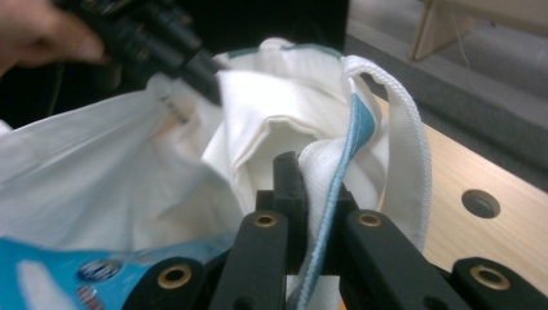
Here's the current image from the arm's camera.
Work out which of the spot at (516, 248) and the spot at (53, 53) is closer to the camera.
The spot at (53, 53).

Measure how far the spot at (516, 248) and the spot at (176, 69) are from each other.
18.2 in.

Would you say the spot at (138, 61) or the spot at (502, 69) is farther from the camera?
The spot at (502, 69).

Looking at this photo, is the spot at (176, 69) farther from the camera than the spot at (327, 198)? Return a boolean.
True

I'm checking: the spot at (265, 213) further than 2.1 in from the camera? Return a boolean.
True

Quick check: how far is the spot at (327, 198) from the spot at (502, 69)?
84.4 in.

